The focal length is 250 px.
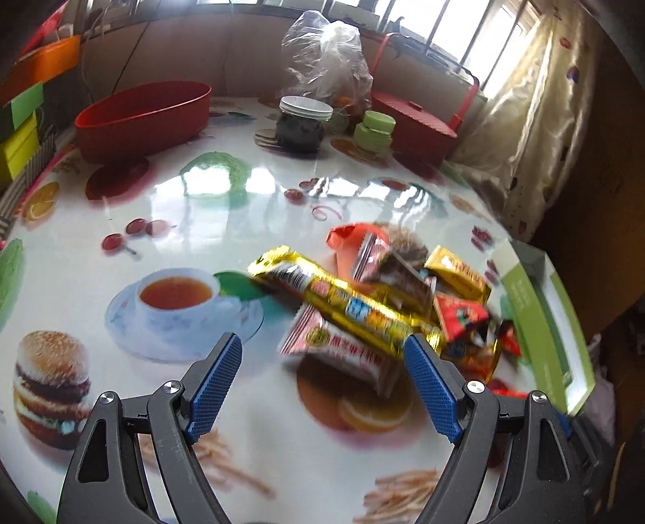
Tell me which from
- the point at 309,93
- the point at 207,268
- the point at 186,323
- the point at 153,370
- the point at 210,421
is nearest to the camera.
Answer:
the point at 210,421

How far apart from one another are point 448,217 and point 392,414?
268 mm

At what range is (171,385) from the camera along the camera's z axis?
68mm

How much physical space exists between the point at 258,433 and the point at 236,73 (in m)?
0.579

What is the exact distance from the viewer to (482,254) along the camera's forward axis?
10.87 inches

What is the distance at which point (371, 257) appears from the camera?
15.2 centimetres

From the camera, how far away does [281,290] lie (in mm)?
169

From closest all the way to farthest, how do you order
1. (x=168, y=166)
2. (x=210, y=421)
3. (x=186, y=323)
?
(x=210, y=421)
(x=186, y=323)
(x=168, y=166)

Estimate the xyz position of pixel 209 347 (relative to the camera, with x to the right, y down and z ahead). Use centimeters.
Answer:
(-6.6, 4.5, 13.1)

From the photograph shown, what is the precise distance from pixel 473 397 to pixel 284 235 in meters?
0.174

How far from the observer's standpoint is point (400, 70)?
43.5cm

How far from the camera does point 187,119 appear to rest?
22.9cm

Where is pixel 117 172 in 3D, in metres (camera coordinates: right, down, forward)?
(-0.227, -0.110, 0.191)

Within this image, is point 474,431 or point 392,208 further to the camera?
point 392,208

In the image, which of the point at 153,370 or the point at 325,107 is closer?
the point at 153,370

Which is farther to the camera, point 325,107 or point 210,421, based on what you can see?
point 325,107

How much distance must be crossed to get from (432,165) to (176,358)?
0.496 m

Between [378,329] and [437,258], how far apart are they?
0.430 ft

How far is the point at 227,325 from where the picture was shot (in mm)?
143

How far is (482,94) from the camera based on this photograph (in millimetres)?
521

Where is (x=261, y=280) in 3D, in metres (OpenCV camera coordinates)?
(-0.041, 0.007, 0.169)

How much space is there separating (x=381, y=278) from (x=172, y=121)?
0.282m

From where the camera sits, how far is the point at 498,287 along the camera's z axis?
0.246 meters
